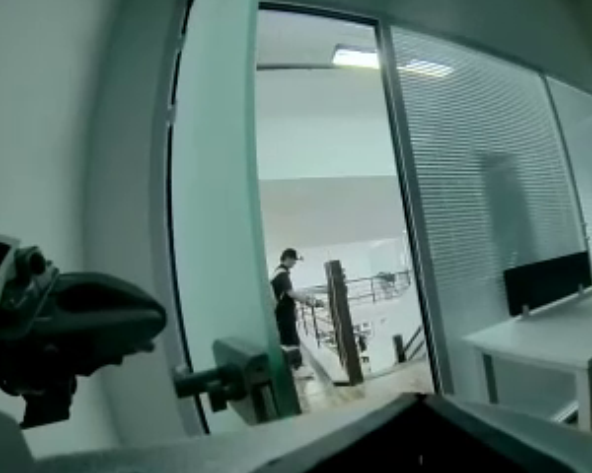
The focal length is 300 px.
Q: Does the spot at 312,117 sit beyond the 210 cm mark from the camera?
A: yes
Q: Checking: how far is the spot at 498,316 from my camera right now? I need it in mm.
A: 1106 mm
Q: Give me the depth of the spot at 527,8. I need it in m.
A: 1.478 m
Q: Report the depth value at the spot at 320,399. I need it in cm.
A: 267.1 cm
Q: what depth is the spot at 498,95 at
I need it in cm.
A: 131.7 cm
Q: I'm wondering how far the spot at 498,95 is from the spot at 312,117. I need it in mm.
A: 2114 mm
